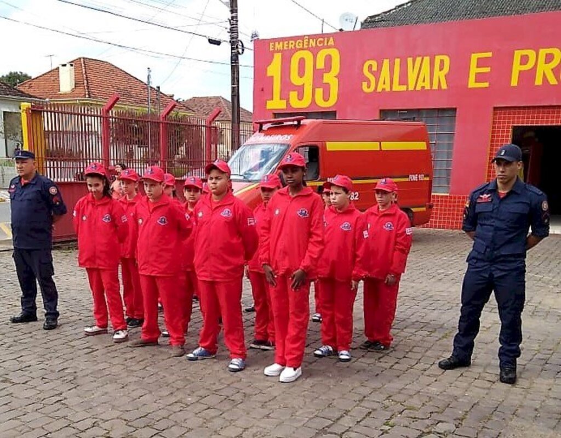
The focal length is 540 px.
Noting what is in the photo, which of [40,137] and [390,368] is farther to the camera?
[40,137]

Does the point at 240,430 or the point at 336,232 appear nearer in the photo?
the point at 240,430

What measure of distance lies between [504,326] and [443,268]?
5069 millimetres

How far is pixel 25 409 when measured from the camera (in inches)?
157

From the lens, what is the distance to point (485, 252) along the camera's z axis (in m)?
4.52

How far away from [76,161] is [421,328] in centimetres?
825

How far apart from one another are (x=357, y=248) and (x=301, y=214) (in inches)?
32.3

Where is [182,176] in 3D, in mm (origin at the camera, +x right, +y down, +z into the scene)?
(-2565, -1107, 14164)

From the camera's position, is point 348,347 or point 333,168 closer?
point 348,347

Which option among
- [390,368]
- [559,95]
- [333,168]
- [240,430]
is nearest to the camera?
[240,430]

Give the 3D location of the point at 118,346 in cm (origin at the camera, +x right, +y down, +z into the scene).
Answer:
(-160, 126, 534)

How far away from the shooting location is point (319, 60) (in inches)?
599

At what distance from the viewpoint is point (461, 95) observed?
1362cm

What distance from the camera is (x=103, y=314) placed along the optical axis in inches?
224

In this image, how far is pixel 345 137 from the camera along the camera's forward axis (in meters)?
10.8

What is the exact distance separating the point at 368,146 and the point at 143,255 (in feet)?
23.1

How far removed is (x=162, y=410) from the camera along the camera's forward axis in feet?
13.0

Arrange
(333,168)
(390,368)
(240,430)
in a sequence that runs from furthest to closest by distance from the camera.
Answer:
1. (333,168)
2. (390,368)
3. (240,430)

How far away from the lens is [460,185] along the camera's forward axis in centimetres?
1384

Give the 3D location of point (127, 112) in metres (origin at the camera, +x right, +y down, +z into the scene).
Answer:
(-3.56, -2.49, 12.59)

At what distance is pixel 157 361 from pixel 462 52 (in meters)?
11.7

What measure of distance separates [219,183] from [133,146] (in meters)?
8.35

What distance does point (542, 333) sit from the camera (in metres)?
5.89
